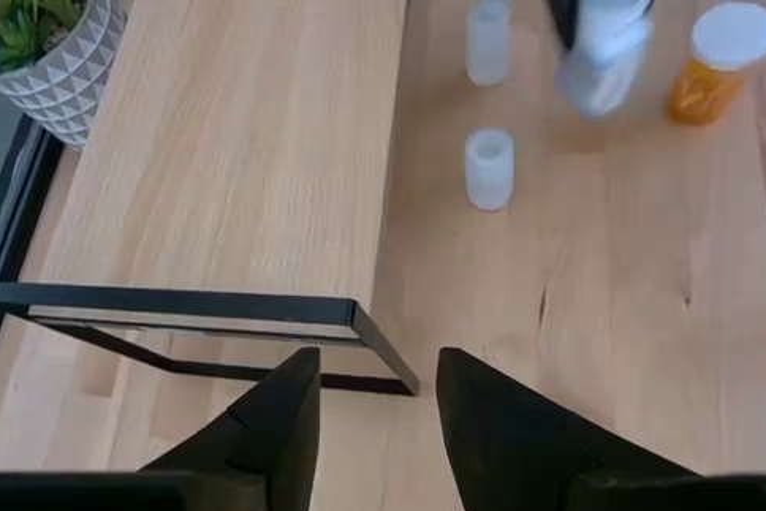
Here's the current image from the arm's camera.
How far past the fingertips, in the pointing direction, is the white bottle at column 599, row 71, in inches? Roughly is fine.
About 10 in.
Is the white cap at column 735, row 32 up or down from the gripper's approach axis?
The gripper should go up.
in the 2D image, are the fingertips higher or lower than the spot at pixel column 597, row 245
The fingertips are lower in the 2D image.
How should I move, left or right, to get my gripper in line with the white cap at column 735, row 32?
Right for the white cap at column 735, row 32.
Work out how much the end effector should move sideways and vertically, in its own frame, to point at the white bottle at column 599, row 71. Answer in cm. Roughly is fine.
You'd move 16 cm right and 8 cm up.
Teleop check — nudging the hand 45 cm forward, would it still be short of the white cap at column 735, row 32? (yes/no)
No
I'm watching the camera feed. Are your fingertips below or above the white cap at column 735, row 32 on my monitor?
The fingertips appear below the white cap at column 735, row 32 in the image.
